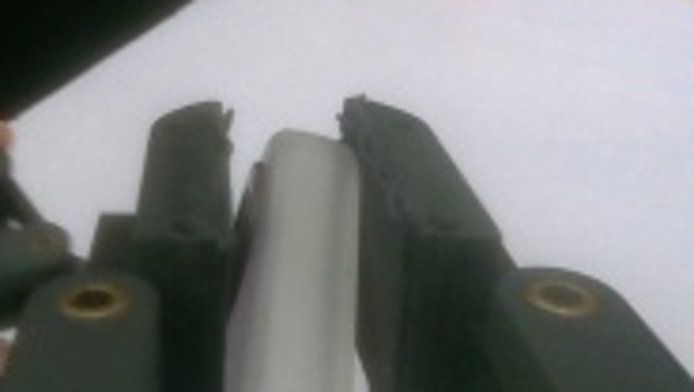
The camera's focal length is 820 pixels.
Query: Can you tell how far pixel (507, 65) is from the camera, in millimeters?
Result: about 398 mm
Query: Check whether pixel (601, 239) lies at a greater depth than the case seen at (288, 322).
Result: yes
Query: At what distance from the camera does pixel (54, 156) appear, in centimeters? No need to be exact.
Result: about 42 cm
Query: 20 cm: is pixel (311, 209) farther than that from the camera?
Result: no
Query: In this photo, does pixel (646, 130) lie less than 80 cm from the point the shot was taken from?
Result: yes
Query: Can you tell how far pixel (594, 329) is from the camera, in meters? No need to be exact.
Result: about 0.07 m
